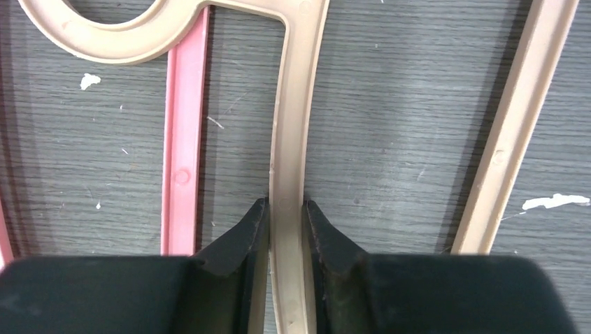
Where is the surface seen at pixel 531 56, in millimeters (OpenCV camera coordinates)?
(102, -48, 132)

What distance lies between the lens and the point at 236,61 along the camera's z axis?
0.142 meters

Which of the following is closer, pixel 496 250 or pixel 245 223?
pixel 245 223

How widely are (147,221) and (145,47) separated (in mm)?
85

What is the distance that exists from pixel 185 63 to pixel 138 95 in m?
0.029

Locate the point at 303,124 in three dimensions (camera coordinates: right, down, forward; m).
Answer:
(0.003, -0.019, 0.137)

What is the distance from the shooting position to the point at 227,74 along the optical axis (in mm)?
143

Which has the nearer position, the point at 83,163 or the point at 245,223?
the point at 245,223

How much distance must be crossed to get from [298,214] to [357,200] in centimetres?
3.1

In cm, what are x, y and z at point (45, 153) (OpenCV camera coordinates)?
(-12.7, -0.7, 15.1)

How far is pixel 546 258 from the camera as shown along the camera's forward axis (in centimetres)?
15.1

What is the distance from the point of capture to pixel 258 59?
0.142 metres

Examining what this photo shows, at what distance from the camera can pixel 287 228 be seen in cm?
14.1

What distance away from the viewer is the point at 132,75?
14.4 cm

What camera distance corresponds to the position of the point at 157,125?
0.147 metres

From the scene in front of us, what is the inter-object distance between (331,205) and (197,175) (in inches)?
2.64

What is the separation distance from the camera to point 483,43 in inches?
5.44

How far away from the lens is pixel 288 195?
0.458 feet

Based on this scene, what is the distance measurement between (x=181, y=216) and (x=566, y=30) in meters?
0.191

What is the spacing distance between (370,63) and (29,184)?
183 mm
